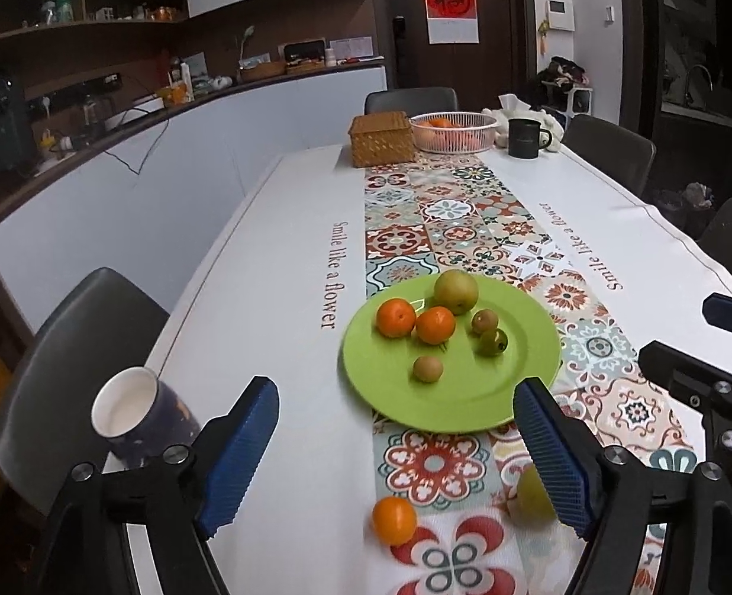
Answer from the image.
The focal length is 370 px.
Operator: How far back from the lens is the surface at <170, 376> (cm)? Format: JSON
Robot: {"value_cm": 39.3}
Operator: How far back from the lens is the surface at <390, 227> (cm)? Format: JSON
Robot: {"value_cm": 60.0}
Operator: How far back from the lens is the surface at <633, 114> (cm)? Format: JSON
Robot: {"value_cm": 135.4}
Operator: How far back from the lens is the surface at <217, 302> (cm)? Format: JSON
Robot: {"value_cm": 50.1}
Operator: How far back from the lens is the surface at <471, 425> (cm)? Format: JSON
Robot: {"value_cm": 27.4}
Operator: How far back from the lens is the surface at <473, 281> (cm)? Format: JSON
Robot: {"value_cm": 38.5}
